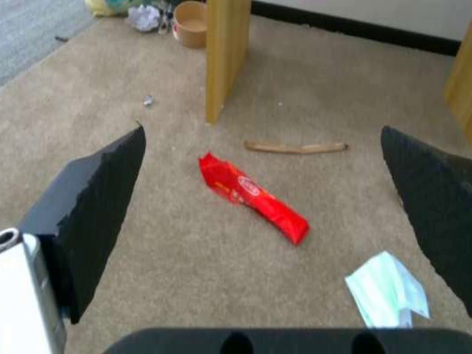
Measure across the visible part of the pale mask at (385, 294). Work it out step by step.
Real size ≈ 9.7 cm
Edge pixels: (358, 308), (416, 279)
Size in pixels = √((416 − 358)² + (308 − 279)²) = 65 px
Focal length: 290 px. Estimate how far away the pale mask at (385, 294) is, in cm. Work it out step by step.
Depth = focal length × real size ÷ size in pixels = 290 × 9.7 ÷ 65 = 43.3 cm
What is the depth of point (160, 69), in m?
0.896
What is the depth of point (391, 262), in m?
0.465
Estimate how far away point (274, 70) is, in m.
0.955
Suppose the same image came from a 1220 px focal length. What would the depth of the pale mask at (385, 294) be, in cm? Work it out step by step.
Depth = focal length × real size ÷ size in pixels = 1220 × 9.7 ÷ 65 = 182.1 cm
